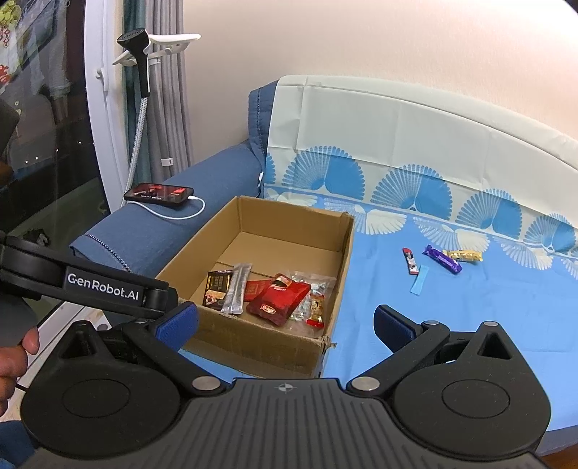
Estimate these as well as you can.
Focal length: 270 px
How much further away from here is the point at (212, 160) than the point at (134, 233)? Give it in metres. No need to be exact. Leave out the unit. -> 0.33
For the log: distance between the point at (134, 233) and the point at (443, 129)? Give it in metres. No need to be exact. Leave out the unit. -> 0.85
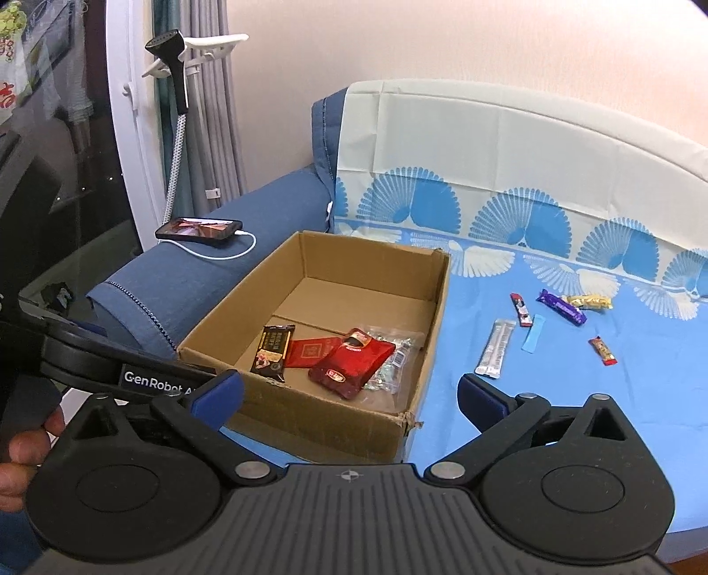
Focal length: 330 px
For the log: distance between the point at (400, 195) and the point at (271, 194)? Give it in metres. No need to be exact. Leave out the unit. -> 0.32
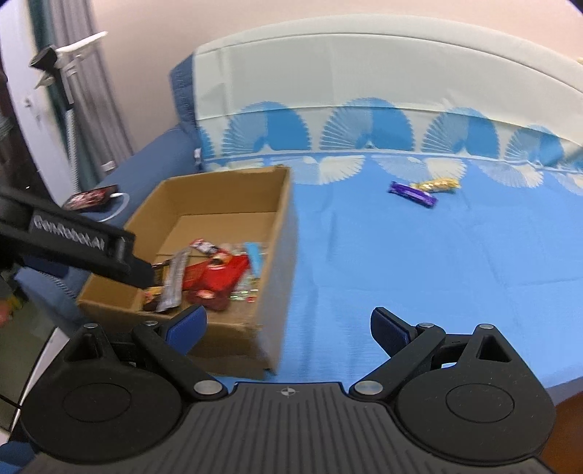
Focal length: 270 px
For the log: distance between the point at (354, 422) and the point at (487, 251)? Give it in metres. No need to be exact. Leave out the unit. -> 0.51
